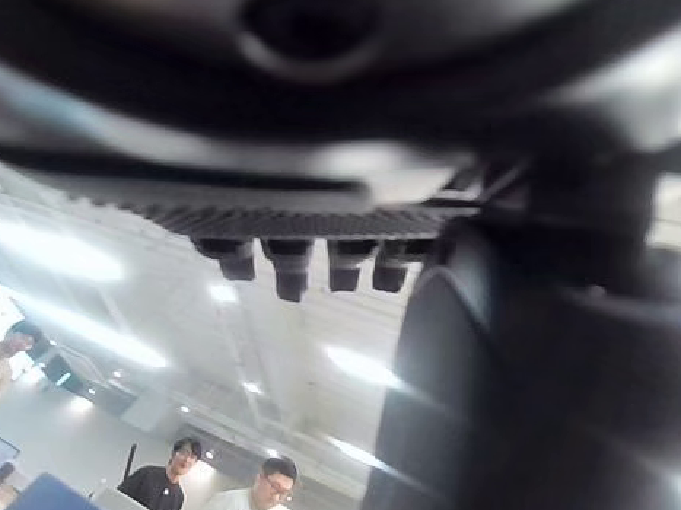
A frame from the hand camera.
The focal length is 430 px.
Measured from the camera, the surface at column 656, row 501 is 4.5 centimetres away.
The distance between the lens and the surface at column 263, row 146 is 5.2 centimetres.
The camera sees the surface at column 301, row 153 at a depth of 5.3 centimetres.
In the depth comparison of the surface at column 630, row 468 and the surface at column 444, row 229, the closer one is the surface at column 630, row 468.
The estimated depth of the surface at column 158, row 139 from the camera is 5.2 centimetres.
The z-distance from the camera to the surface at column 236, row 209 is 6.6 centimetres.
The surface at column 630, row 468 lies at a distance from the surface at column 263, row 146 of about 5.4 centimetres.
